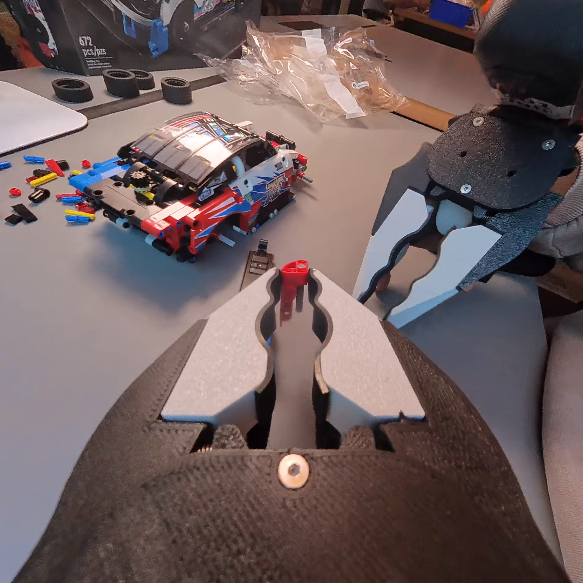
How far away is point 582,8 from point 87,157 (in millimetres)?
386

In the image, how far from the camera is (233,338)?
0.087 metres

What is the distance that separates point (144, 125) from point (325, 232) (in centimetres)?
29.4

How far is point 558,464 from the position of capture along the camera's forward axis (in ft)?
0.522

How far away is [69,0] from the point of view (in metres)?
0.359

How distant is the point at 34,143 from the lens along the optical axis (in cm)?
29.0

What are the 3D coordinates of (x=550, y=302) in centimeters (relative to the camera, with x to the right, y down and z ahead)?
(32.7, 1.4, 31.8)

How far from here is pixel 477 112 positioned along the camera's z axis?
0.537ft

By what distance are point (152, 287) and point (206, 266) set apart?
1.81 inches

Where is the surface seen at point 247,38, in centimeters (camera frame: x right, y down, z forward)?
(-7.8, -45.4, 47.0)

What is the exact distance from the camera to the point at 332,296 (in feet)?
0.355

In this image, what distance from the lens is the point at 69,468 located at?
133 millimetres

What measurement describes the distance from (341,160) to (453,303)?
272mm

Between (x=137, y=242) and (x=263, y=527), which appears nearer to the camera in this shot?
(x=263, y=527)

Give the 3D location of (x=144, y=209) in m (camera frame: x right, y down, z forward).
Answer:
(-0.106, -0.059, 0.189)

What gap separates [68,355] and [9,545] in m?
0.090

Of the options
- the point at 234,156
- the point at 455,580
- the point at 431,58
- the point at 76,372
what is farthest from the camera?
the point at 431,58

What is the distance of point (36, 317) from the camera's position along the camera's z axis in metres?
0.177

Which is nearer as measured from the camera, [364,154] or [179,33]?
[364,154]

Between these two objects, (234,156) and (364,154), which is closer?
(234,156)

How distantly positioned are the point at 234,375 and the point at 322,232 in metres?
0.235

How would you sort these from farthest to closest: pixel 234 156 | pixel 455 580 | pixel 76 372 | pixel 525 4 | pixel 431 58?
pixel 431 58, pixel 234 156, pixel 76 372, pixel 525 4, pixel 455 580

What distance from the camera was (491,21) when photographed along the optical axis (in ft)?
0.311
